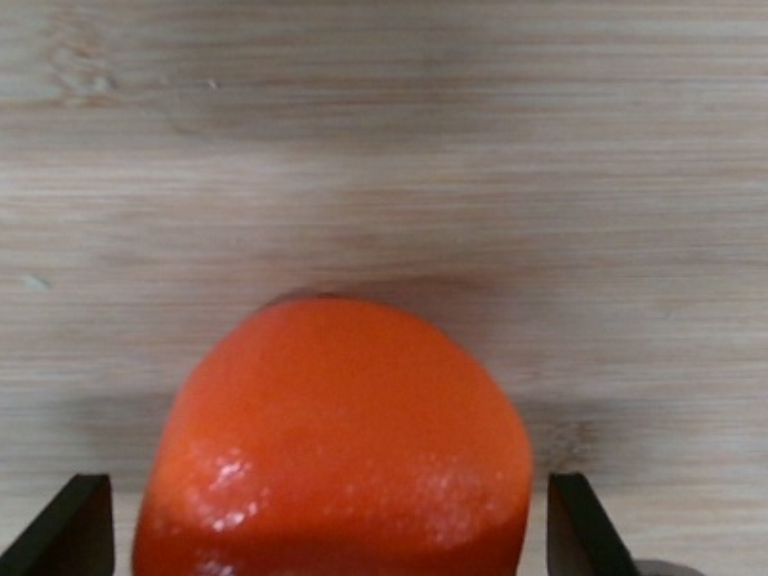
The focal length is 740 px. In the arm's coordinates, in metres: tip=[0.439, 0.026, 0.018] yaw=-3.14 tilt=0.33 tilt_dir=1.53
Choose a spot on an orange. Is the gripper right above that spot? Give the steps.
Orange: at (335, 472)
Spot straight below the gripper: (332, 488)
Error right in the image ≈ 0.005 m
Error up in the image ≈ 0.042 m
Image right, in the arm's axes = (cos(yaw), sin(yaw)) = (cos(-3.14), sin(-3.14)) = (-1.000, -0.002)
Image up, in the arm's axes = (-sin(yaw), cos(yaw)) = (0.002, -1.000)
Move = error right · image right + error up · image up = 0.005 · (-1.000, -0.002) + 0.042 · (0.002, -1.000) = (-0.005, -0.042) m
New position = tip + move = (0.439, 0.026) + (-0.005, -0.042) = (0.434, -0.016) m
Length of the move = √((-0.005)² + (-0.042)²) = 0.042 m
Lined up (within 0.02 m)? 0.042 ≥ 0.02, so no
